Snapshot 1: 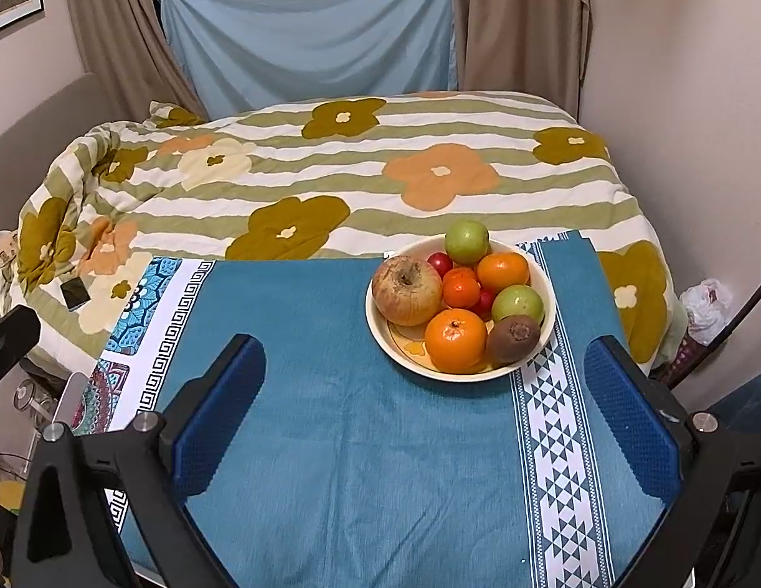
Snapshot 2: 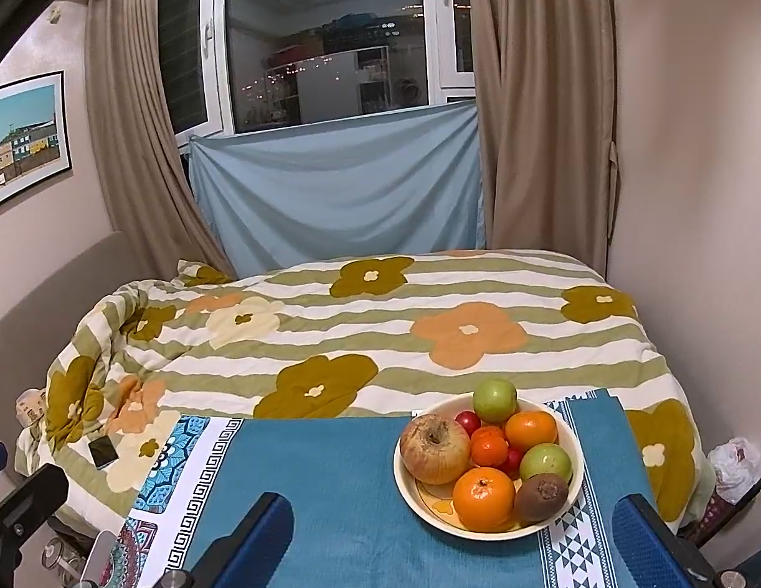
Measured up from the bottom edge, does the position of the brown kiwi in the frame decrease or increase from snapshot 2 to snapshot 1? Increase.
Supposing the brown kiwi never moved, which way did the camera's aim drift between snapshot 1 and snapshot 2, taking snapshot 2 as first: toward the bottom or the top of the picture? The bottom.
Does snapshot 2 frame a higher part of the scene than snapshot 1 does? Yes.
